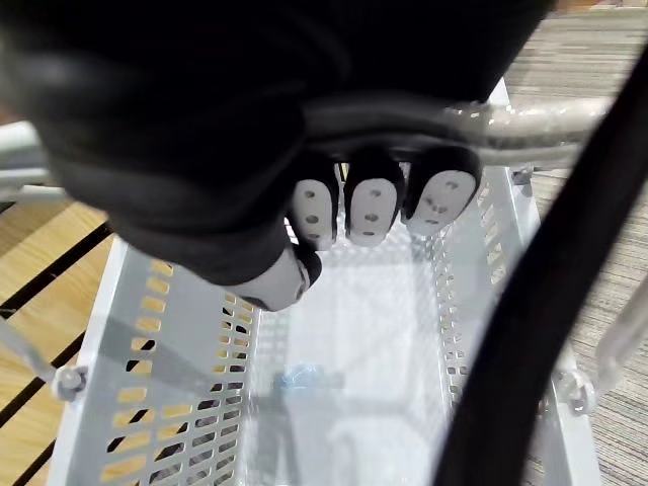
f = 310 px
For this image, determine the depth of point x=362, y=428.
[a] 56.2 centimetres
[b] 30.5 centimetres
b
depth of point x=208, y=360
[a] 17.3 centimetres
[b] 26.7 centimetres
b
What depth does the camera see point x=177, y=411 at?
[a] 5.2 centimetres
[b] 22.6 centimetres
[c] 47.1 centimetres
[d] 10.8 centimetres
b
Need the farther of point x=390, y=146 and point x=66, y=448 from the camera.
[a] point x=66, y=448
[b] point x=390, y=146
a
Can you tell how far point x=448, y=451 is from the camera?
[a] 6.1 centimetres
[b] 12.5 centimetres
a
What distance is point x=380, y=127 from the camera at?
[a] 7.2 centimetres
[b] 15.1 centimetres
a
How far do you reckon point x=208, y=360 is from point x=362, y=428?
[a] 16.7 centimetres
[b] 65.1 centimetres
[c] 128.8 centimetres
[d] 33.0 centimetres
a
